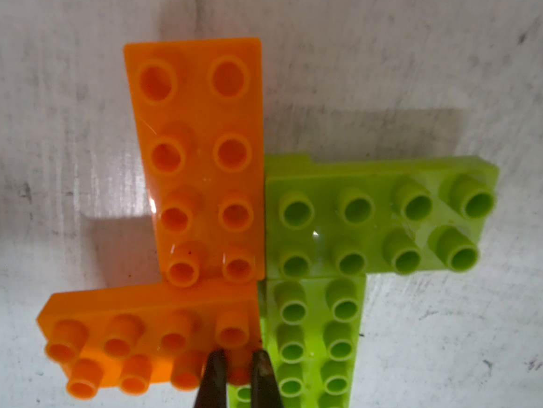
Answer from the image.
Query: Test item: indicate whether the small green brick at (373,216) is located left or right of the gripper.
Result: right
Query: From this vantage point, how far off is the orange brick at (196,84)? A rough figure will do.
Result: 7 centimetres
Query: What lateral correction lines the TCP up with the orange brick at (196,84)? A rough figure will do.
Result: 1 centimetre left
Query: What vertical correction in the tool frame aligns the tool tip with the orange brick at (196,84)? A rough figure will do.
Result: up: 8 centimetres
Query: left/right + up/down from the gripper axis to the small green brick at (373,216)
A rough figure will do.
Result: right: 4 centimetres, up: 4 centimetres
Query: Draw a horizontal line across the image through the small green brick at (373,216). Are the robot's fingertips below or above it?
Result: below
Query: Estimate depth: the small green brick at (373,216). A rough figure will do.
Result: 9 centimetres
